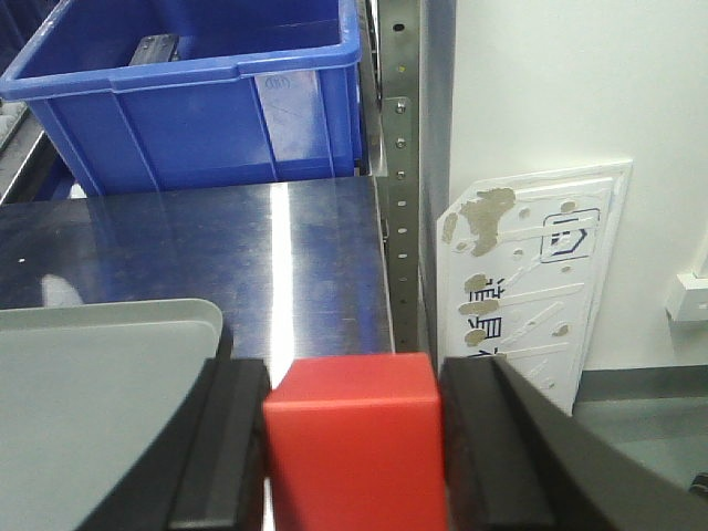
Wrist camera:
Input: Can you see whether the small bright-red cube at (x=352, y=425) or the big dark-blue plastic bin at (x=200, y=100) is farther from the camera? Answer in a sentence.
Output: In this photo, of the small bright-red cube at (x=352, y=425) and the big dark-blue plastic bin at (x=200, y=100), the more distant one is the big dark-blue plastic bin.
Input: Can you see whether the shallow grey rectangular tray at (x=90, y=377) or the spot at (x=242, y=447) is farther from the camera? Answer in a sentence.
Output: In this photo, of the shallow grey rectangular tray at (x=90, y=377) and the spot at (x=242, y=447), the more distant one is the shallow grey rectangular tray at (x=90, y=377).
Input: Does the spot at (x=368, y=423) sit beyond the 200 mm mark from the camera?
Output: No.
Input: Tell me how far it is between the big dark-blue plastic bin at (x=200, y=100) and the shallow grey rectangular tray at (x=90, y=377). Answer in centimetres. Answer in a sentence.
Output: The distance from the big dark-blue plastic bin at (x=200, y=100) to the shallow grey rectangular tray at (x=90, y=377) is 27.4 cm.
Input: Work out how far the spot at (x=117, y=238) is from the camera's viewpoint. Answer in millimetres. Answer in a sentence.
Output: Seen from the camera, the spot at (x=117, y=238) lies at a depth of 529 mm.
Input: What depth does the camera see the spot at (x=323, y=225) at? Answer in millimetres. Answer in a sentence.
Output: The spot at (x=323, y=225) appears at a camera distance of 518 mm.
